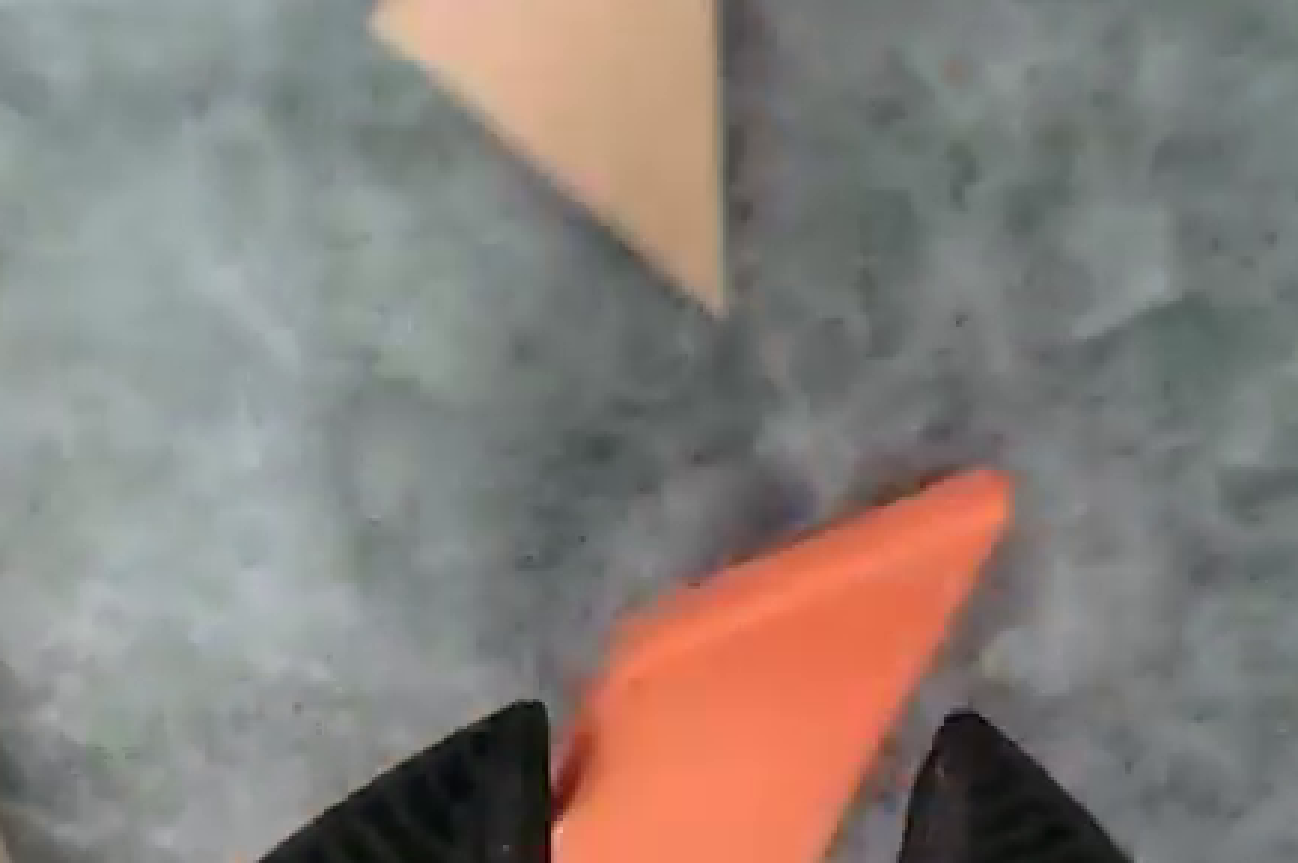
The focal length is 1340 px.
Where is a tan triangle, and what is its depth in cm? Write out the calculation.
Location: (579, 16)
Opposite edges: (425, 71), (719, 64)
Size in the image = sqrt((719 - 425)**2 + (71 - 64)**2) = 294 px
Real size ~ 2.2 cm
Depth = focal length * real size / size in the image = 1340 * 2.2 / 294 = 10.0 cm
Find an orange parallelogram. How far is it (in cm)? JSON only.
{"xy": [745, 718], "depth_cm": 11.5}
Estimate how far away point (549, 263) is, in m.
0.11
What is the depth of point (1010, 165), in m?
0.11
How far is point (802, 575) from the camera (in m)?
0.11
